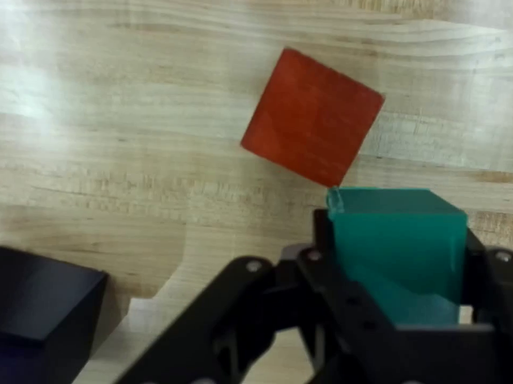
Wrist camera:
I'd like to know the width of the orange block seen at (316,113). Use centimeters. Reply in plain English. Something like 4.8 cm.
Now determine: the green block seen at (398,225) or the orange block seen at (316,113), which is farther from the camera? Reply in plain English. That's the orange block.
